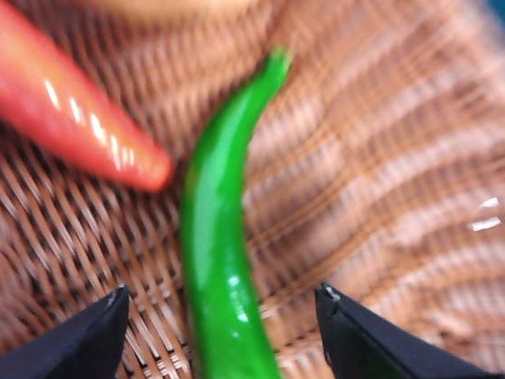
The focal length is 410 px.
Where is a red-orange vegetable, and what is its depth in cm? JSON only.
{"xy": [48, 100], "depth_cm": 13.0}
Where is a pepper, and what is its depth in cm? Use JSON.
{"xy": [222, 270], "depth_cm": 14.3}
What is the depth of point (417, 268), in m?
0.159
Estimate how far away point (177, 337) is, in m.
0.157
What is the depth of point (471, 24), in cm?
12.8
